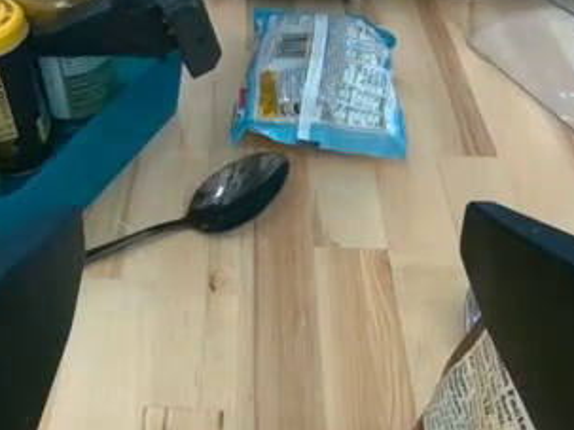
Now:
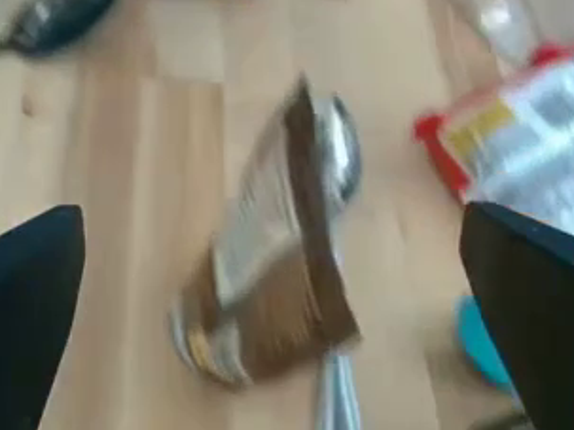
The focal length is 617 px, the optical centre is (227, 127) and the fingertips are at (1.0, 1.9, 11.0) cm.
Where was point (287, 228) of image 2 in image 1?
[519, 428]
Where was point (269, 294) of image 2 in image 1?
out of view
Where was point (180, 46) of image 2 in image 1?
[343, 214]
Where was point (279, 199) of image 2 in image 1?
[499, 390]
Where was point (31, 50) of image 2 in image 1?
[210, 227]
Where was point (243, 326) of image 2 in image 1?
out of view
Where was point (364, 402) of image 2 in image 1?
out of view
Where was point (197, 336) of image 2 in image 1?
out of view
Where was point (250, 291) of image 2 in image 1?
out of view
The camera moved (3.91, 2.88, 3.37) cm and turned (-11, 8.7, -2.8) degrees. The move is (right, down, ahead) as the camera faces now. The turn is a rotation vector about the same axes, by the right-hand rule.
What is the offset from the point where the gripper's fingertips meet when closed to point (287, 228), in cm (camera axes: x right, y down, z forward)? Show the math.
Same point in image 1: (519, 428)
Lens distortion: small
Without the rotation = (519, 428) rotated by (11, -8.7, 2.8) degrees = (385, 291)
Parallax in x = 385 - 287 = 98 px
Pixels from centre = 385 - 227 = 158 px
Depth = (focal length · move right - pixels from centre · move ahead) / parallax = (617 · 3.91 - 158 · 3.37) / 98 = (2412.47 - 532.46) / 98 = 1880.01 / 98 = 19.2 cm
Right of the camera = (x - centre x) · depth / focal length = (287 - 227) · 19.2 / 617 = 1.9 cm
Down from the camera = (y - centre y) · depth / focal length = (228 - 127) · 19.2 / 617 = 3.1 cm
From the fingertips = (right, down, depth) - fingertips = (1.9, 3.1, 19.2) - (1.0, 1.9, 11.0) = (0.9, 1.2, 8.2) cm
Between the fingers? no
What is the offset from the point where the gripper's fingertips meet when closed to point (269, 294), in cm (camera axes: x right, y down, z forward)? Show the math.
Same point in image 1: out of view, so can't triangulate
Depth by eye ≈ 18.9 cm
Right of the camera = (x - centre x) · depth / focal length = (269 - 227) · 18.9 / 617 = 1.3 cm
Down from the camera = (y - centre y) · depth / focal length = (294 - 127) · 18.9 / 617 = 5.1 cm
From the fingertips = (right, down, depth) - fingertips = (1.3, 5.1, 18.9) - (1.0, 1.9, 11.0) = (0.3, 3.2, 7.9) cm
Between the fingers? no
